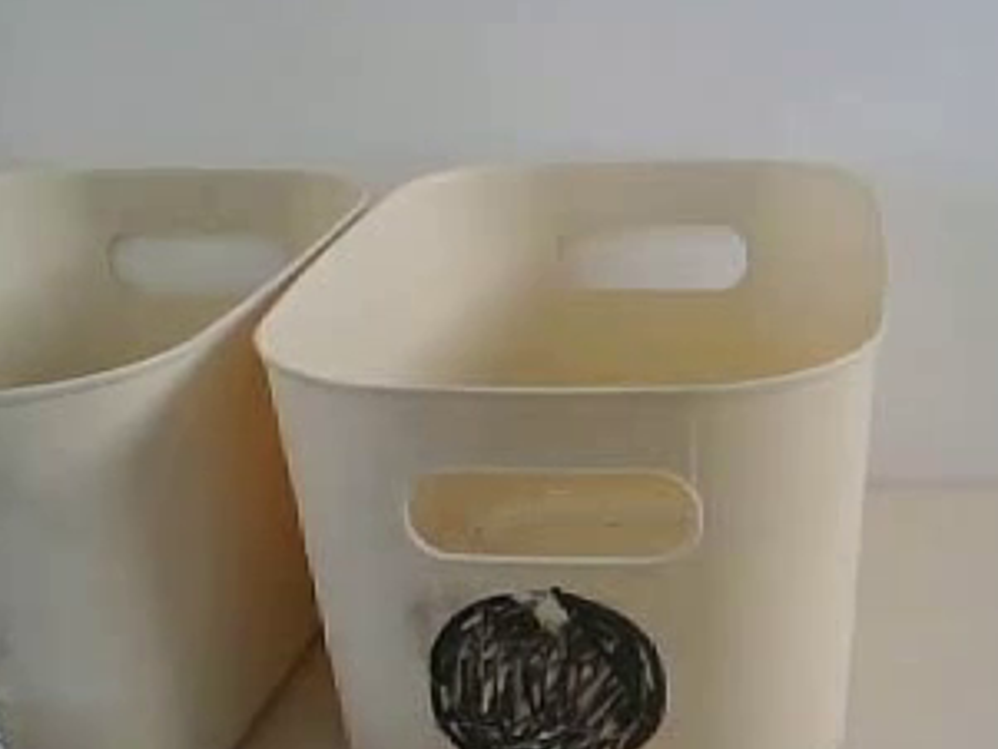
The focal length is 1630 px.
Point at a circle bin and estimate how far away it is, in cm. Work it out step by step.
Position in the image: (518, 608)
Edges: (296, 490), (863, 490)
Apparent size = 863 - 296 = 567 px
Actual size: about 15.7 cm
Depth = focal length * actual size / apparent size = 1630 * 15.7 / 567 = 45.1 cm
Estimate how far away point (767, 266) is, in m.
0.62
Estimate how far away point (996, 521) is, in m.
0.67
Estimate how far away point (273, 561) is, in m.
0.53
